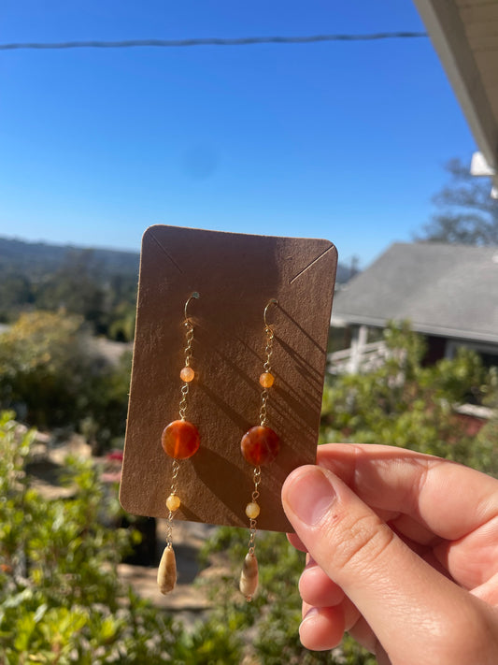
How wide does the brown kraft earring card @ (x=226, y=368) measure?
[a] 32 mm
[b] 60 mm
[b]
Compute the real length of the gold dangle earring @ (x=177, y=448).
[a] 191 mm
[b] 92 mm
[b]
The brown kraft earring card @ (x=226, y=368) — how long is it?
[a] 53 mm
[b] 91 mm
[c] 31 mm
[b]
